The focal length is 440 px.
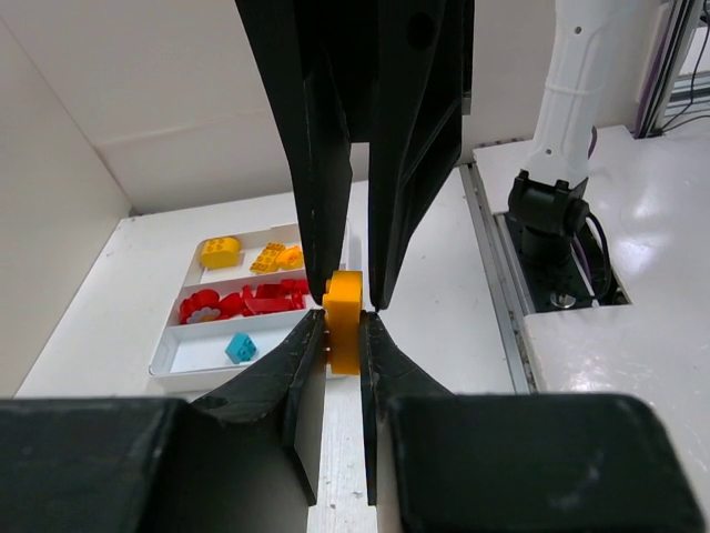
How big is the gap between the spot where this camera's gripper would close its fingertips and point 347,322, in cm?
1.9

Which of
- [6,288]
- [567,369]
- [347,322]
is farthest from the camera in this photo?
[6,288]

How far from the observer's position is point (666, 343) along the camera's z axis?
499mm

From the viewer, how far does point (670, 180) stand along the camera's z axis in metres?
0.679

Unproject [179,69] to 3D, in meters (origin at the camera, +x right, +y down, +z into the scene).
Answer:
(-0.309, -0.350, 0.742)

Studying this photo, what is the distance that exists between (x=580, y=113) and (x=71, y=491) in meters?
0.516

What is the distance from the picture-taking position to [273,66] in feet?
0.411

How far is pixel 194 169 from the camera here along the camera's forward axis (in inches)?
34.85

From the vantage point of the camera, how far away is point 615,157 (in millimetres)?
742

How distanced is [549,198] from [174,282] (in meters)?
0.592

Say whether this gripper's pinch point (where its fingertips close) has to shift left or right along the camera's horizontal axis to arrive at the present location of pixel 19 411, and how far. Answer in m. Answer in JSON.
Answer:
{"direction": "left", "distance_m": 0.021}

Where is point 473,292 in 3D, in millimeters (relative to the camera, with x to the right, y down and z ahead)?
(161, 28, 610)

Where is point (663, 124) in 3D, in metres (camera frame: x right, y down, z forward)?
(0.549, -0.265, 0.771)

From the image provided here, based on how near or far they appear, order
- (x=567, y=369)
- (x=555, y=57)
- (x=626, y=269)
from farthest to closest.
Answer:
(x=626, y=269) → (x=567, y=369) → (x=555, y=57)

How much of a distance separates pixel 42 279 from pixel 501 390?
0.715 meters

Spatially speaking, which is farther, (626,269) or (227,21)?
(227,21)

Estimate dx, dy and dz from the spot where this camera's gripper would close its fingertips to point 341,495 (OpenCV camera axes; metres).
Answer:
(-0.012, 0.218, 0.304)

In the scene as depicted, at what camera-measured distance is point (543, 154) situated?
0.488 m

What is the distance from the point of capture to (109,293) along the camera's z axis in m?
0.745

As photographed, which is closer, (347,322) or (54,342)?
(347,322)

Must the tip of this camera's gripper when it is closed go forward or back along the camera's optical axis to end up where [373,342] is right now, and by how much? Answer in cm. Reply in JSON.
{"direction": "back", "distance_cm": 3.9}

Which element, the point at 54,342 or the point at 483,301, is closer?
the point at 483,301

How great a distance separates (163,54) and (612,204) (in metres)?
0.769

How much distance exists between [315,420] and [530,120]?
0.821 meters

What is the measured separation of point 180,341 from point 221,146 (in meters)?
0.409

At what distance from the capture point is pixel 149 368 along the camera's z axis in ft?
1.865

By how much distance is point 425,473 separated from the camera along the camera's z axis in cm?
3.0
